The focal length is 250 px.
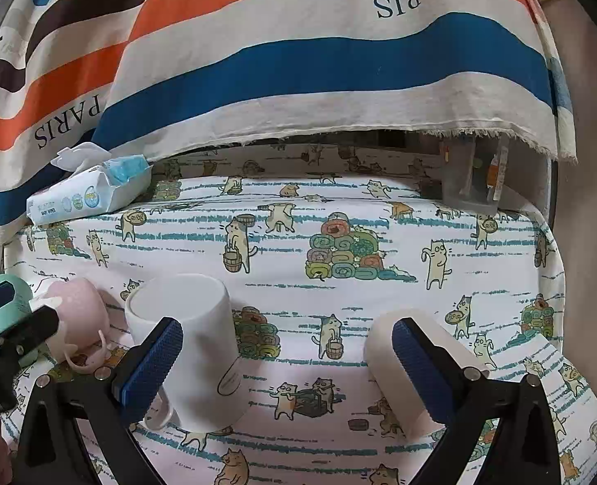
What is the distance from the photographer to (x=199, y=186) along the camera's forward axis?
1.036 feet

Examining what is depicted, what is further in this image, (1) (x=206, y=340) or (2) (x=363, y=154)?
(2) (x=363, y=154)

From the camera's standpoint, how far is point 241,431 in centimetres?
15.2

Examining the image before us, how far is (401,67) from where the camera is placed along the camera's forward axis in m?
0.20

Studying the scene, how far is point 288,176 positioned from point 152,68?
0.782ft

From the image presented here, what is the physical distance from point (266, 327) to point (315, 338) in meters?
0.05

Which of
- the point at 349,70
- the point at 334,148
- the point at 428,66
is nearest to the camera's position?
the point at 428,66

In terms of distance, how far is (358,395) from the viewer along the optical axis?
0.19m

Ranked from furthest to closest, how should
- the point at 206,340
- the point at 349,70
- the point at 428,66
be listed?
the point at 349,70, the point at 428,66, the point at 206,340

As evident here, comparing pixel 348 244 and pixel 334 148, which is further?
pixel 334 148

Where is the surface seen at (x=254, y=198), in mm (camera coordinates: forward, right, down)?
(273, -48, -48)

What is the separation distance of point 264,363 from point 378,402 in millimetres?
119

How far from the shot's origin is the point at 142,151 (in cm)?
29.8

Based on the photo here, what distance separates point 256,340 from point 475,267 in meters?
0.26

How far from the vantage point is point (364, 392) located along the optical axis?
19.3cm

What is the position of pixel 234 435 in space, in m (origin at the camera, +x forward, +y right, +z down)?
(0.148, -0.048, 0.149)

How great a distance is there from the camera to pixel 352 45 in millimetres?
203

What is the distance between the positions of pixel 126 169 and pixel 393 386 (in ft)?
1.24

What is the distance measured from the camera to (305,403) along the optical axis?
18.5 centimetres

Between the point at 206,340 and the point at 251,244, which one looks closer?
the point at 206,340

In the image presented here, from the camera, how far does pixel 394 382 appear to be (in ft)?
0.53

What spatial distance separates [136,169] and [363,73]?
12.12 inches

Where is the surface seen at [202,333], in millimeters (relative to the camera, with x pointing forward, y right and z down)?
(134, -56, 54)
